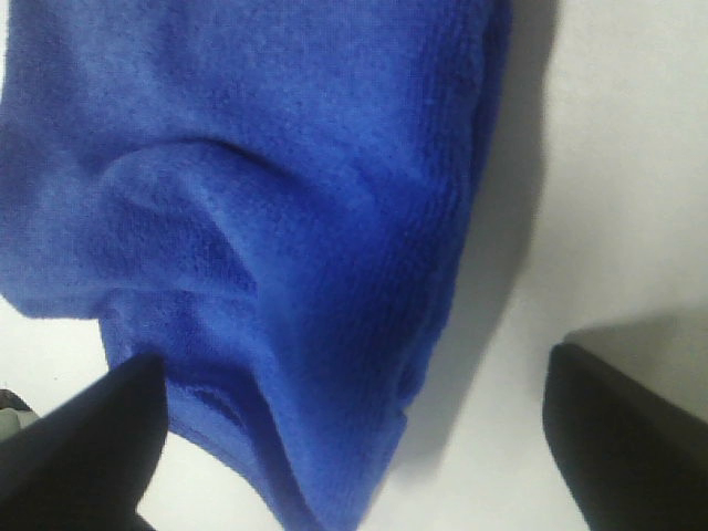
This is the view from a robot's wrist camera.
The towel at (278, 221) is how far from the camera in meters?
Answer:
0.110
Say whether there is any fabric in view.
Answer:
Yes, there is a piece of fabric in view.
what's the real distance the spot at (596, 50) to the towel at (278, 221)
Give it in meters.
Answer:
0.065
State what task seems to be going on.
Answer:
The gripper seems to be handling a blue cloth, perhaps to pick it up or fold it.
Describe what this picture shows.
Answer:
A crumpled blue cloth lies on a pale surface, with two dark, blurry gripper fingers reaching in from the lower left and lower right.
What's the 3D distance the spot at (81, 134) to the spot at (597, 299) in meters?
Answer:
0.123
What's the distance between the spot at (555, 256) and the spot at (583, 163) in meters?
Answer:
0.019
